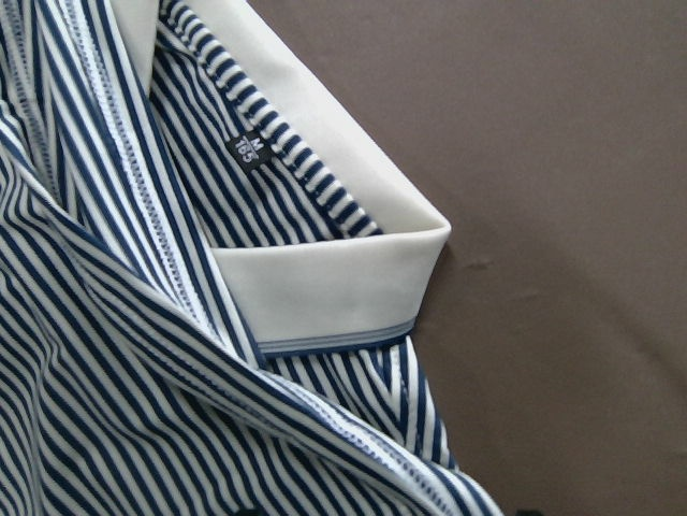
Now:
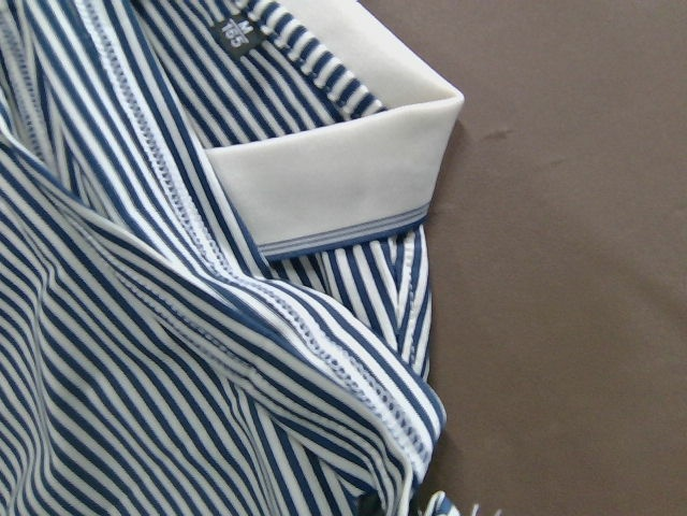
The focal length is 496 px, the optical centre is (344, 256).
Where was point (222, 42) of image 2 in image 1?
[235, 155]
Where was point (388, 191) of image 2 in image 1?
[376, 307]
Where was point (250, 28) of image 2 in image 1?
[261, 145]
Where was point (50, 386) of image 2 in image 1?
[46, 457]
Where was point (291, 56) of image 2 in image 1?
[297, 174]
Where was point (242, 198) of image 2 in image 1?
[242, 298]
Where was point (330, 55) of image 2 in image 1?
[332, 178]
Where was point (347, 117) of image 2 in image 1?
[344, 233]
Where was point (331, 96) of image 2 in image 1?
[331, 213]
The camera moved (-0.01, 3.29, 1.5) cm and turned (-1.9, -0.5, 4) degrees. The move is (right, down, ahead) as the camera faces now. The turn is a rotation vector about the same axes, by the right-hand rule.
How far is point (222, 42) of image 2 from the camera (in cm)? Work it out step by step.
Same point in image 1: (235, 155)
Lens distortion: small
Corrected for the turn = (235, 155) rotated by (1.9, 0.5, -4) degrees = (231, 146)
Disparity in y = 146 − 42 = 104 px
Pixels from centre = 146 − 256 = -110 px
Depth = (focal length × move down − pixels from centre × move ahead) / disparity = (496 × 3.29 − (-110) × 1.5) / 104 = (1631.84 − (-165)) / 104 = 1796.84 / 104 = 17.3 cm
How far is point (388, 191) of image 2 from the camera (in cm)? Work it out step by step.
Same point in image 1: (376, 307)
Lens distortion: small
Corrected for the turn = (376, 307) rotated by (1.9, 0.5, -4) degrees = (383, 288)
Disparity in y = 288 − 191 = 97 px
Pixels from centre = 288 − 256 = 32 px
Depth = (focal length × move down − pixels from centre × move ahead) / disparity = (496 × 3.29 − 32 × 1.5) / 97 = (1631.84 − 48) / 97 = 1583.84 / 97 = 16.3 cm
